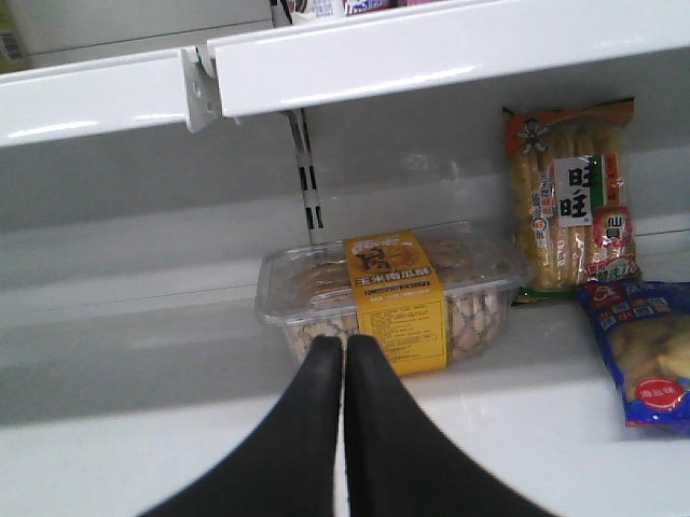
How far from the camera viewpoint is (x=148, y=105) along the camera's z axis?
0.24m

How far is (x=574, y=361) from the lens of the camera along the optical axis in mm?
459

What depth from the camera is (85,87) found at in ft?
0.80

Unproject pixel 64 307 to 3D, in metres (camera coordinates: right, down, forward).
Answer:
(-0.354, 0.083, 0.680)

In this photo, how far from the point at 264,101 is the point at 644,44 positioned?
0.489ft

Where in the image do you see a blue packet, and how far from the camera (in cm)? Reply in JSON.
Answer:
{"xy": [646, 357], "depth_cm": 40.5}

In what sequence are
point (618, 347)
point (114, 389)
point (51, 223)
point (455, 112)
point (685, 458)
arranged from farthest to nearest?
point (51, 223), point (455, 112), point (114, 389), point (618, 347), point (685, 458)

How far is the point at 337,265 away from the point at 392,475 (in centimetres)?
43.9

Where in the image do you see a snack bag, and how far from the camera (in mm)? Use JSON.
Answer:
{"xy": [570, 198], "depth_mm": 540}

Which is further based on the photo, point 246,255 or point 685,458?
point 246,255

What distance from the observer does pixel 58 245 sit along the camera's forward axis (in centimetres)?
65.1

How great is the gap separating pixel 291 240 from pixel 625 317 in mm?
364

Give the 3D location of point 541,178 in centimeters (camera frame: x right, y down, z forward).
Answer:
(20.1, -6.5, 54.4)

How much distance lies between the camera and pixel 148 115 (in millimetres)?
244

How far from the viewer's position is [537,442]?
0.38m

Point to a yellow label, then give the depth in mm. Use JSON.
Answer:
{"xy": [394, 296], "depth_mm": 431}

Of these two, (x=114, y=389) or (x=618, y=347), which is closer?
(x=618, y=347)

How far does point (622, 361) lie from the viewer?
416 millimetres

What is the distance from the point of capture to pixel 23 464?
17.53 inches

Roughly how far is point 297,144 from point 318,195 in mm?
64
